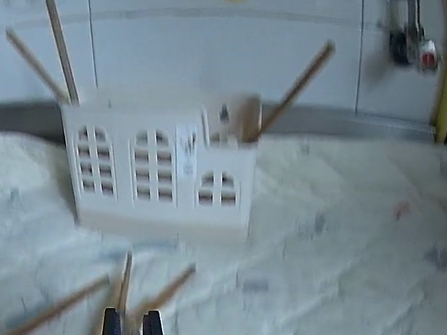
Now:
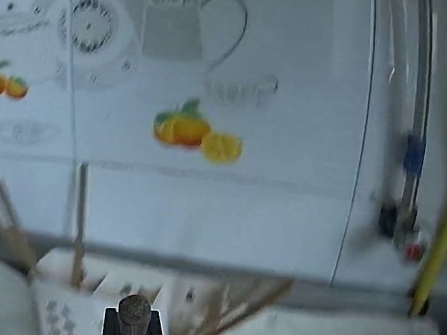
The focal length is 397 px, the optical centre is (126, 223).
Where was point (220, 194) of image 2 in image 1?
[237, 29]
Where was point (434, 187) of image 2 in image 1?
[434, 18]
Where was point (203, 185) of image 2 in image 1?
[220, 22]
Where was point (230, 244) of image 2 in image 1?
[252, 79]
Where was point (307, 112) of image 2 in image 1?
out of view
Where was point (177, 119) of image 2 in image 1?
out of view
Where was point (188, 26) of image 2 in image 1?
out of view
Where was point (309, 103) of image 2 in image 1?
out of view
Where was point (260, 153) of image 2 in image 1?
out of view
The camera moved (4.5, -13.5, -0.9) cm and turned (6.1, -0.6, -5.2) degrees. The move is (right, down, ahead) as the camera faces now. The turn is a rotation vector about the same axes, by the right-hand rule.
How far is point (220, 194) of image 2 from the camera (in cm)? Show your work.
In image 1: (237, 29)
Lens distortion: too large to triangulate
Depth by eye ≈ 43.5 cm
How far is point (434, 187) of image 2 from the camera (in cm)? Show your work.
In image 1: (434, 18)
Lens distortion: too large to triangulate
Depth by eye ≈ 33.9 cm
